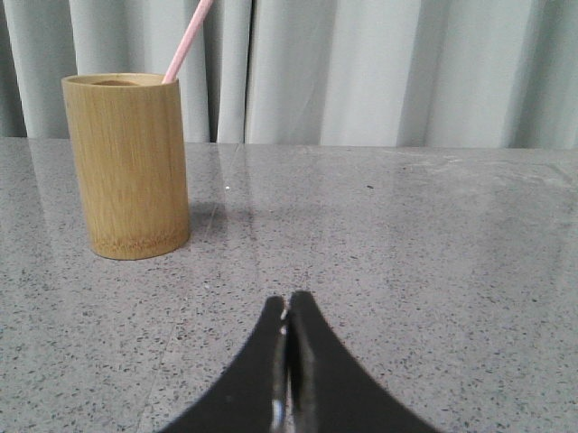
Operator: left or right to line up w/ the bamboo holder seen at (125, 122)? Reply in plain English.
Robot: My answer: left.
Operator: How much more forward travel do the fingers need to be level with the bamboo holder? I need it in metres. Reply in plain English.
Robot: About 0.198 metres.
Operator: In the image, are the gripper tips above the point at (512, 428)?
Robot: Yes.
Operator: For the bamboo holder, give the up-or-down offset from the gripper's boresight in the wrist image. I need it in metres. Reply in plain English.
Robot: Offset is 0.019 metres up.
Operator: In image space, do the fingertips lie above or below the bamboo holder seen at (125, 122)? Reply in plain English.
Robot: In the photo, the fingertips are below the bamboo holder seen at (125, 122).
